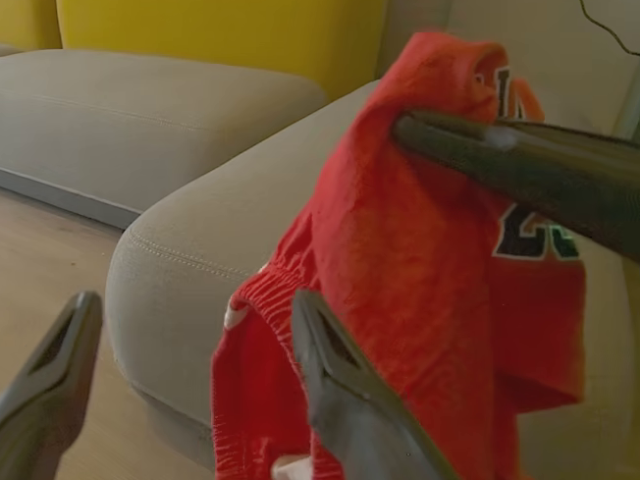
The distance from the camera to the sofa at 127,114 comes out to 97.7 centimeters.
The range offset of the spot at pixel 123,152 beyond the spot at pixel 366,434 is 92.8 centimeters.
The estimated depth of the spot at pixel 322,26 from the camera is 127.2 centimeters.
The segment joining the spot at pixel 318,237 and the sofa at 127,114 has a length of 96.0 centimeters.
